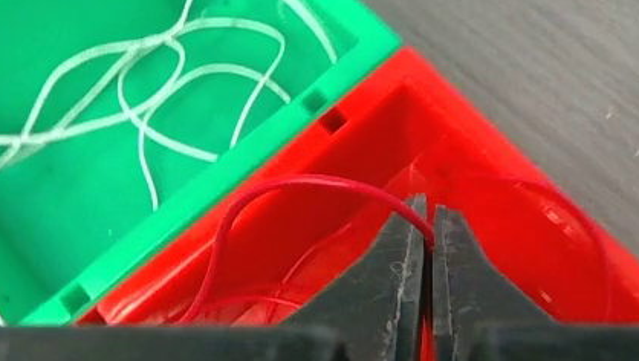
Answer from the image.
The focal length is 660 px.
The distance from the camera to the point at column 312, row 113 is 8in.
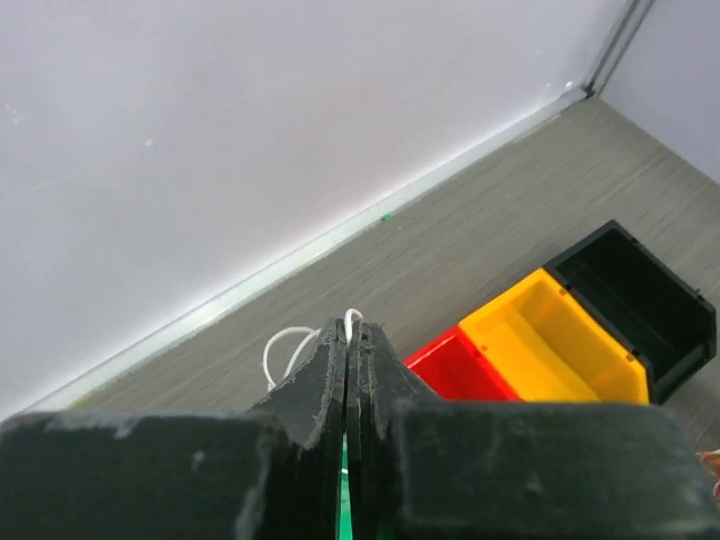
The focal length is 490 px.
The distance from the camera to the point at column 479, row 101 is 25in.
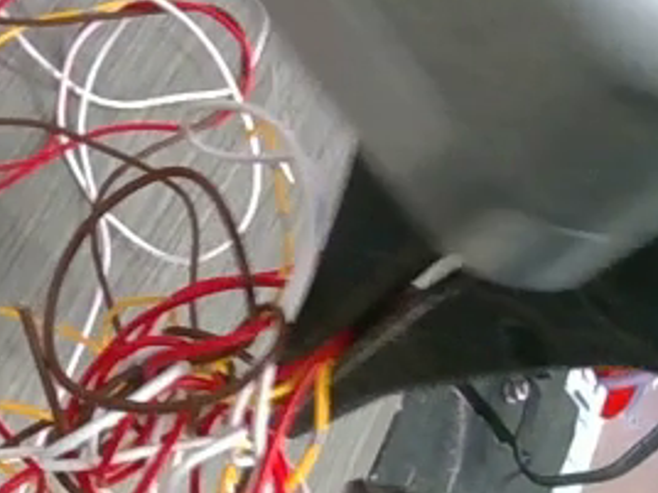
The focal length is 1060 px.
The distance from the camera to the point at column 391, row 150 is 3in.
